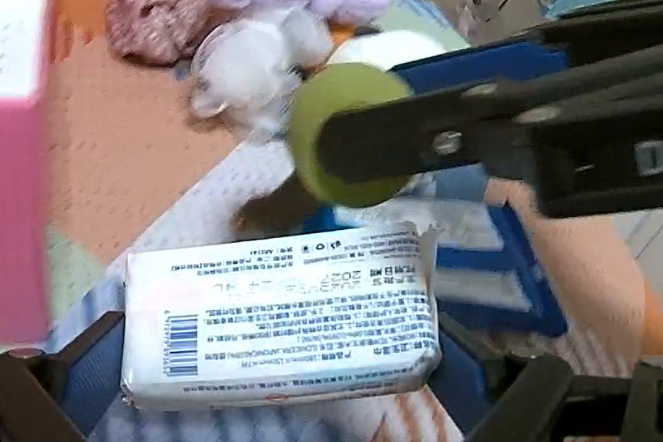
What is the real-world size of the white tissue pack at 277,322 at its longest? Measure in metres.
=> The length of the white tissue pack at 277,322 is about 0.074 m.
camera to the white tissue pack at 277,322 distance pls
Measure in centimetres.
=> The white tissue pack at 277,322 appears at a camera distance of 13.6 cm.
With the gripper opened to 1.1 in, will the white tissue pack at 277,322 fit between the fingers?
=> no
